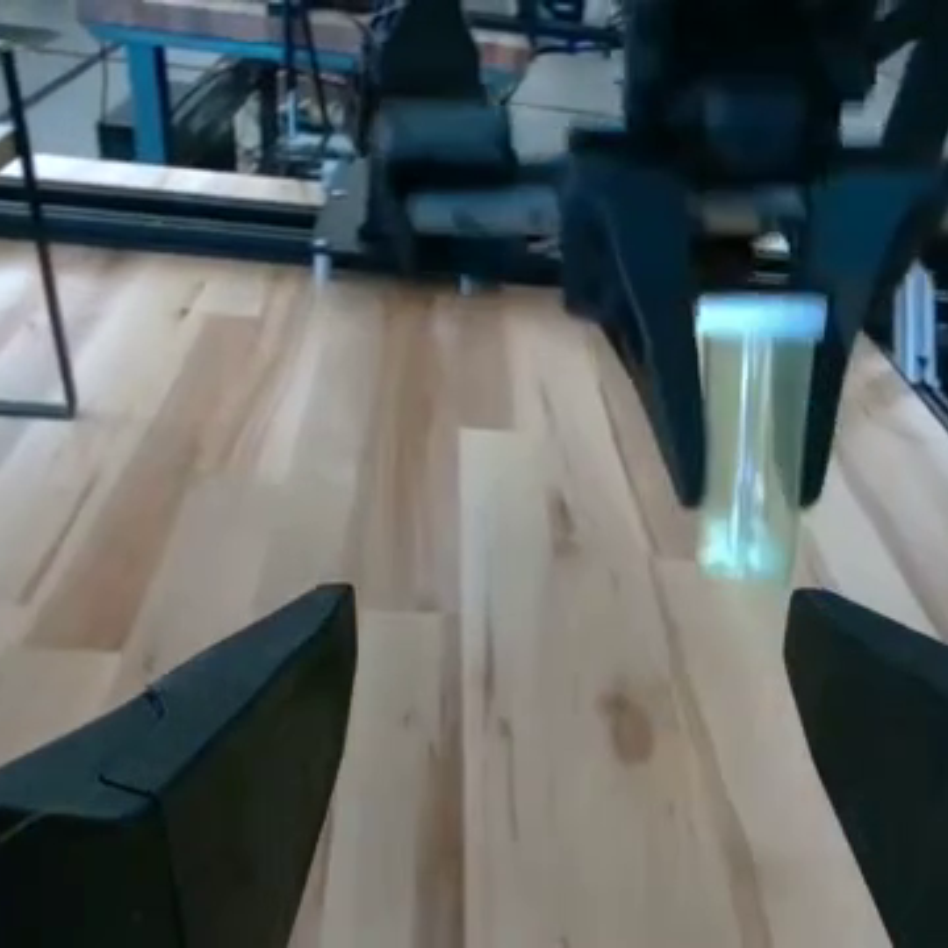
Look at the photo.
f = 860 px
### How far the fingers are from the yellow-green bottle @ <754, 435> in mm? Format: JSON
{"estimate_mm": 91}

